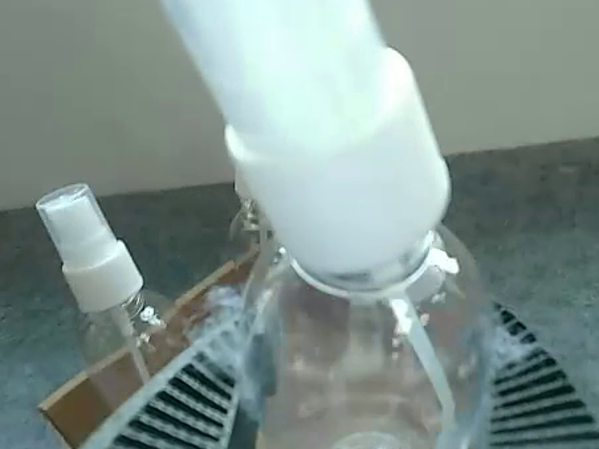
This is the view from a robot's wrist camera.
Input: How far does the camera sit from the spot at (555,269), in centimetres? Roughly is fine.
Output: About 33 centimetres.
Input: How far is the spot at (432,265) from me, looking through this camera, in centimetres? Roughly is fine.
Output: The spot at (432,265) sits about 9 centimetres away.
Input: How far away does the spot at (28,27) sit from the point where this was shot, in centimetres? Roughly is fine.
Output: Estimated at 42 centimetres.
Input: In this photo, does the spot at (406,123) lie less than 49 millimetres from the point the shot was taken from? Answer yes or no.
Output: no
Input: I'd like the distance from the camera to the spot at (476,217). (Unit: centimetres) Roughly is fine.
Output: It's 38 centimetres away.
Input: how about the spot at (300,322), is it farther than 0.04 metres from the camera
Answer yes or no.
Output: yes
